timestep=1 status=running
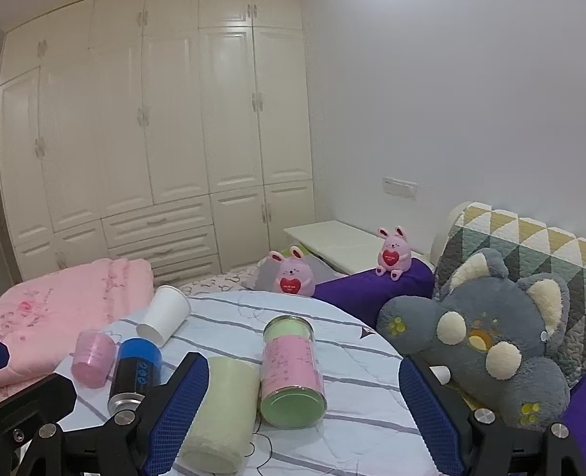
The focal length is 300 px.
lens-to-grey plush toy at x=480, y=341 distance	60cm
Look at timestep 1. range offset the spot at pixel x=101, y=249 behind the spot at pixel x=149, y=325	136cm
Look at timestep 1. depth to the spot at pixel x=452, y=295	75cm
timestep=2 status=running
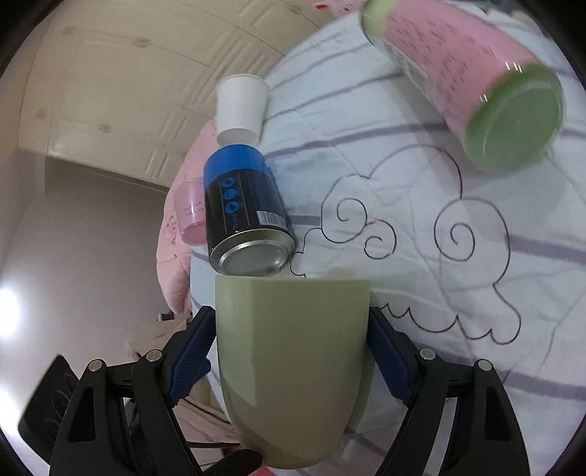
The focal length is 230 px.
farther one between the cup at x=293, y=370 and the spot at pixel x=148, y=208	The spot at pixel x=148, y=208
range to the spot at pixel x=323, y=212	16cm
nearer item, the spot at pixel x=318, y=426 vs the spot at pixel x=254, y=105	The spot at pixel x=318, y=426
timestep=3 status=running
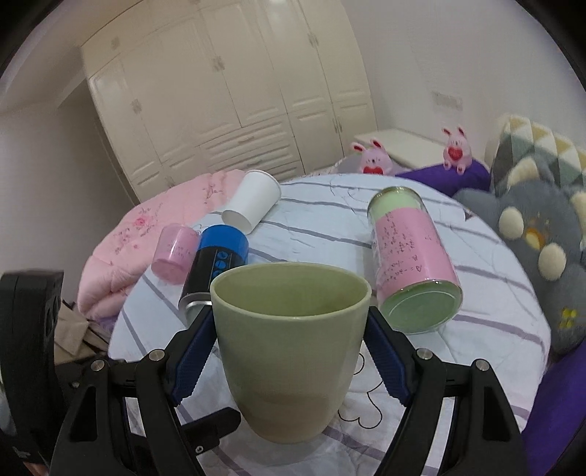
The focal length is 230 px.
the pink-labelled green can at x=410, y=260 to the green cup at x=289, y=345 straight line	11cm
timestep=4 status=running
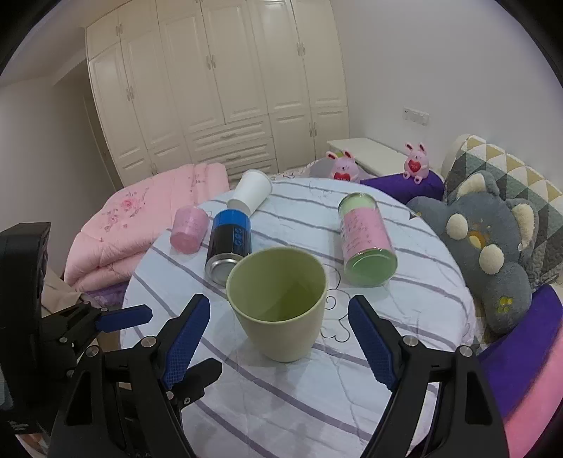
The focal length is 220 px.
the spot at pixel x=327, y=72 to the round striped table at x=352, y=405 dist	223cm
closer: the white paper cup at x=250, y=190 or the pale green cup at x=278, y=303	The pale green cup
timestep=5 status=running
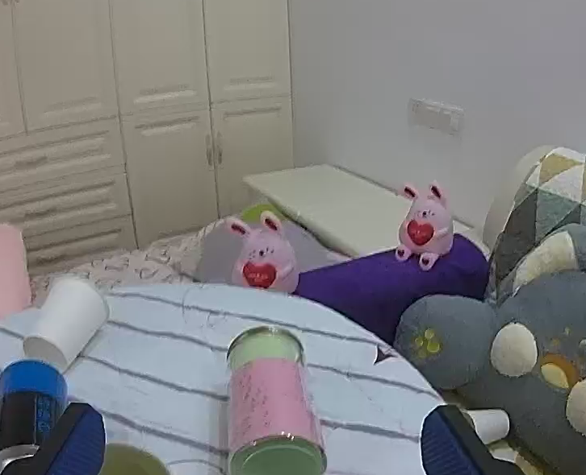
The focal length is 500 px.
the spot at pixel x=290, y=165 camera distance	238cm
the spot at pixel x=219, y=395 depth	42cm
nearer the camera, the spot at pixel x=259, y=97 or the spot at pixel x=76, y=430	The spot at pixel x=76, y=430
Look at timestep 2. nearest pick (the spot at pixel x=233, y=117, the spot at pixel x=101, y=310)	The spot at pixel x=233, y=117
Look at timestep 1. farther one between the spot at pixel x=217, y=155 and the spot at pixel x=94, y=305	The spot at pixel x=217, y=155
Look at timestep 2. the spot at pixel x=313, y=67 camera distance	20cm
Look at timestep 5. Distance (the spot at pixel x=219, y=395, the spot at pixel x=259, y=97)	194cm
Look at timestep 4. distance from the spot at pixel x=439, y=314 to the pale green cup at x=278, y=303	20cm
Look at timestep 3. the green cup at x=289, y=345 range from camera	7cm
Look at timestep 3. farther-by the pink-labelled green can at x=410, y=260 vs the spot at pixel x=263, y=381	6cm
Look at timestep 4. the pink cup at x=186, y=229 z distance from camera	34cm
